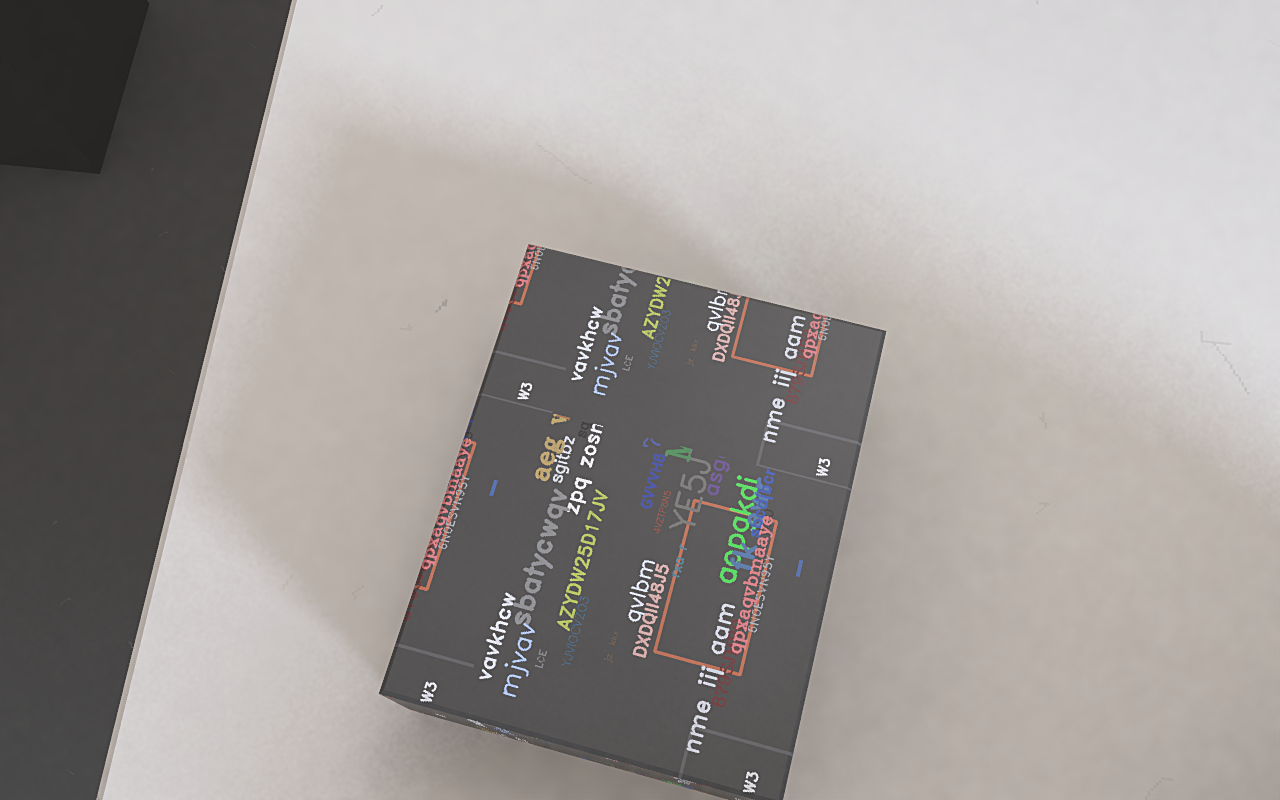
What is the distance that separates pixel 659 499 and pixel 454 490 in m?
0.035

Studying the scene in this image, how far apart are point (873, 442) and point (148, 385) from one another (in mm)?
1155

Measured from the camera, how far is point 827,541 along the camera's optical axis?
20.5 cm

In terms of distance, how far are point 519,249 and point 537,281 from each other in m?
0.038

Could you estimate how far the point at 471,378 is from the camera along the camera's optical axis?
0.813ft

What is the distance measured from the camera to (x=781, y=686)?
197 mm

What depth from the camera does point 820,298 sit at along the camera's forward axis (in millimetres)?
253

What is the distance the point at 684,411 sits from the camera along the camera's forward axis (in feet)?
0.699

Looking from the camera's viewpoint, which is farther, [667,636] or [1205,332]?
[1205,332]

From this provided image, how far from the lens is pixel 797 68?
0.272m

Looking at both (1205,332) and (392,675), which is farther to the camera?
(1205,332)

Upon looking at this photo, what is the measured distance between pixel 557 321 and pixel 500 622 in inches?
2.13

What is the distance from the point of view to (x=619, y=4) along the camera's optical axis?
277mm

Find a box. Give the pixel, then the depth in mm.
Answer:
[642, 526], 206 mm

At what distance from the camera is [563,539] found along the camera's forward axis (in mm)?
206

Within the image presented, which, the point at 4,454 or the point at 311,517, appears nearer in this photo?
the point at 311,517

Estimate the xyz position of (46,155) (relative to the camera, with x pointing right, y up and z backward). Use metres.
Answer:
(-0.633, 0.261, -1.308)

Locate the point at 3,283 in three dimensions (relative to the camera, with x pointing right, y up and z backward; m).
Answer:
(-0.673, 0.123, -1.297)
